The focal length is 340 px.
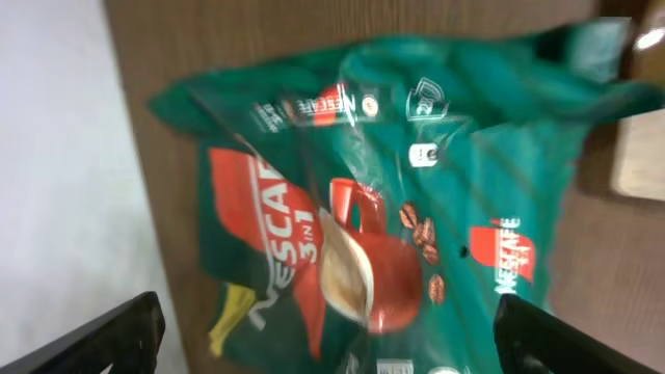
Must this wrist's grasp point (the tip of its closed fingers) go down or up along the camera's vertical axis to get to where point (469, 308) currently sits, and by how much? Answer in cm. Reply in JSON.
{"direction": "down", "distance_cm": 2.2}

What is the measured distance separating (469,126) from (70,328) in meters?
0.316

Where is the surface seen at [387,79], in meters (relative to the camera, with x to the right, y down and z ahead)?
(0.022, -0.041, 0.131)

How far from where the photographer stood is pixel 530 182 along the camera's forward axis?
152mm

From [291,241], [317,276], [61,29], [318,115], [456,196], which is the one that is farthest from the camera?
[61,29]

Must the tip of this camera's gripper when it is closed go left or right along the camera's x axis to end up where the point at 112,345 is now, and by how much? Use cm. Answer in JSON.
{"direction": "left", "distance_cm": 4.7}

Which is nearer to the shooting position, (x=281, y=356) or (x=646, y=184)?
(x=646, y=184)

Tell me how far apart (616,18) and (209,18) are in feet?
0.752

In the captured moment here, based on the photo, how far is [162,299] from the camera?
1.101 feet

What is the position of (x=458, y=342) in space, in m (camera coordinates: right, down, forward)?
(0.058, 0.070, 0.150)

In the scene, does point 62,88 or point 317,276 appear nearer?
point 317,276

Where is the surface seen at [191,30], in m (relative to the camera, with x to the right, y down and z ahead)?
(-0.098, -0.111, 0.239)

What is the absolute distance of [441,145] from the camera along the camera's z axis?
0.145m

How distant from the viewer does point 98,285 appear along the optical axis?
27.7 cm

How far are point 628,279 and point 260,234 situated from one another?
0.208 meters

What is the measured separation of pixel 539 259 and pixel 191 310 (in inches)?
12.16

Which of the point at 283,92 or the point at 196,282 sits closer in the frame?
the point at 283,92

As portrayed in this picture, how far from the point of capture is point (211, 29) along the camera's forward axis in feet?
0.762

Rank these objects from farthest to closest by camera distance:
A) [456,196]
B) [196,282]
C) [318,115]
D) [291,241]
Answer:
1. [196,282]
2. [291,241]
3. [456,196]
4. [318,115]

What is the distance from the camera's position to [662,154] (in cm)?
14.1

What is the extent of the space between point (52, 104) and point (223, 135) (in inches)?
5.49

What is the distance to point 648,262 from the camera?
0.567 feet

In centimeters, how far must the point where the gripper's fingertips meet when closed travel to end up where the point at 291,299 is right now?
10.3

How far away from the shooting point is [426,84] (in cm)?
13.2

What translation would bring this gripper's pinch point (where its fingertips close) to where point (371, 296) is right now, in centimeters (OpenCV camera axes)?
(1.8, 1.1, 4.5)

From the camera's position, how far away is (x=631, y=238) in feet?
0.568

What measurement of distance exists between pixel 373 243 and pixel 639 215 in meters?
0.143
